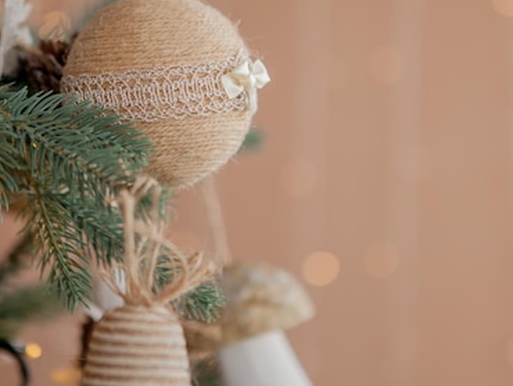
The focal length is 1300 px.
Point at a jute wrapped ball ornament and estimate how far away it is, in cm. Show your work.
Position in the image: (169, 79)
Edges: (97, 13), (240, 145)
Span in the image = sqrt((240 - 97)^2 + (145 - 13)^2) = 195 px
Physical span ≈ 8.1 cm
Depth = focal length * physical span / span in the image = 1300 * 8.1 / 195 = 54.0 cm
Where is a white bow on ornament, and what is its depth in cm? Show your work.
Position in the image: (247, 81)
Edges: (230, 97), (262, 63)
Span in the image = sqrt((262 - 230)^2 + (97 - 63)^2) = 47 px
Physical span ≈ 2.0 cm
Depth = focal length * physical span / span in the image = 1300 * 2.0 / 47 = 55.3 cm
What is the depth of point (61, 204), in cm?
54.0
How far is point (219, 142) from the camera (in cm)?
55.2
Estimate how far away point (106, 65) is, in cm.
54.0
